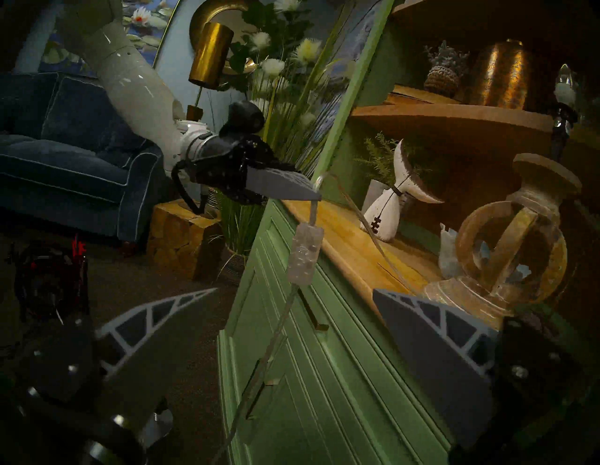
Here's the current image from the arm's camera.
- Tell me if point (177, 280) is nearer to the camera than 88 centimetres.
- Nope.
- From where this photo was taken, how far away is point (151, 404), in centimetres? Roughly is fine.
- 6 centimetres, roughly.
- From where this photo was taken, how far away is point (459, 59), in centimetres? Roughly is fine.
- Somewhere near 51 centimetres.
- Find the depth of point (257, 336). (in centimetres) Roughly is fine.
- It's roughly 63 centimetres from the lens.
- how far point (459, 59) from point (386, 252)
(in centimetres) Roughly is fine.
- Somewhere around 58 centimetres.
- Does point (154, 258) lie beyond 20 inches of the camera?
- Yep.
